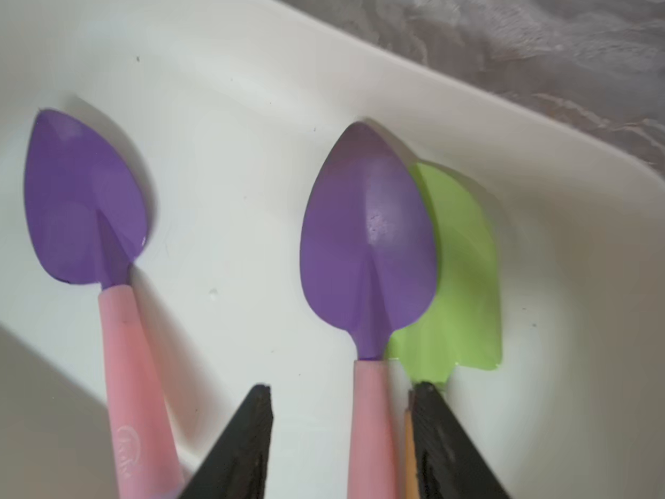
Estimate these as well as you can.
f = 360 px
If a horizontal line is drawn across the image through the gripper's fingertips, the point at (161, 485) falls below it.
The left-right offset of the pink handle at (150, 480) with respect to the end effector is 9.6 centimeters left.
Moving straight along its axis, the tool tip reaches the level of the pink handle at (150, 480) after 3.3 centimeters.
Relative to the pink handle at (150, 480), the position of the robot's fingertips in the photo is higher.
